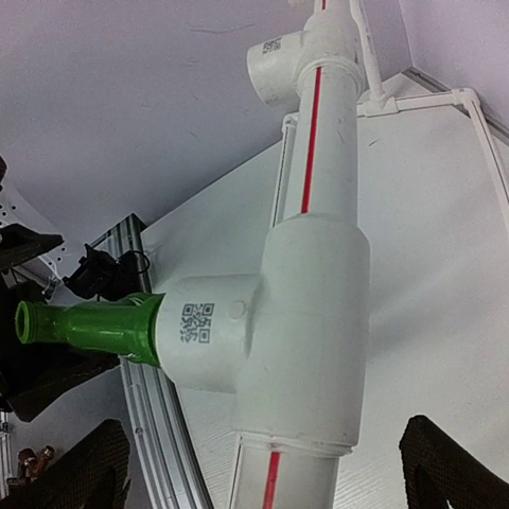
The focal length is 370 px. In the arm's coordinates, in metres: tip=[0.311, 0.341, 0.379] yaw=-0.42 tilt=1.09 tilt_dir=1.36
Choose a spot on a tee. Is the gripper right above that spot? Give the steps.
Tee: at (300, 329)
Spot straight below the gripper: (273, 438)
Error right in the picture ≈ 0.014 m
Error up in the picture ≈ 0.025 m
Picture right, in the arm's axes = (cos(yaw), sin(yaw)) = (cos(-0.42), sin(-0.42)) = (0.913, -0.408)
Picture up, in the arm's axes = (-sin(yaw), cos(yaw)) = (0.408, 0.913)
Move = error right * picture right + error up * picture up = 0.014 * (0.913, -0.408) + 0.025 * (0.408, 0.913) = (0.023, 0.017) m
Goal = tip + move = (0.311, 0.341) + (0.023, 0.017) = (0.334, 0.358) m
Distance to move = sqrt(0.023^2 + 0.017^2) = 0.029 m
Lined up (within 0.02 m)? 0.029 >= 0.02, so no
